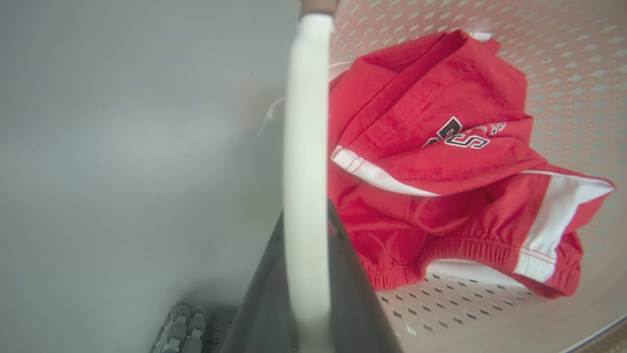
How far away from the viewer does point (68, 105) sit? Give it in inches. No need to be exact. 11
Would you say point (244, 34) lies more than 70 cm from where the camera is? Nope.
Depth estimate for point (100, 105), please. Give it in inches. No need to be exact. 12
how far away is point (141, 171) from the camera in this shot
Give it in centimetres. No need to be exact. 32
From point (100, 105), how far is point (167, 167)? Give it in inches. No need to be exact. 4
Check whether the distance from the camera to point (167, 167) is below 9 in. Nope.
